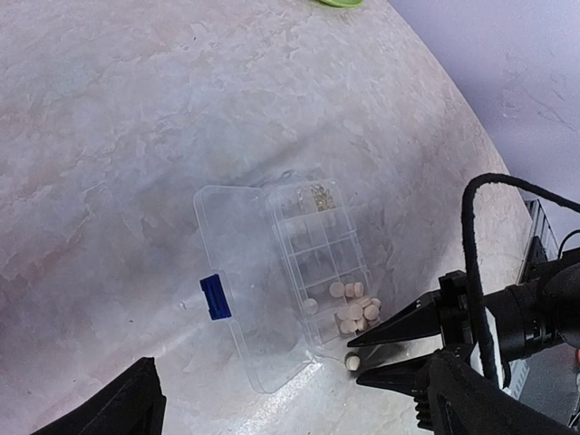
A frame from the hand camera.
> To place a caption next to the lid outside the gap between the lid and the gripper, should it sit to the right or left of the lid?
left
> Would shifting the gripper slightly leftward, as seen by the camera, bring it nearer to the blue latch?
yes
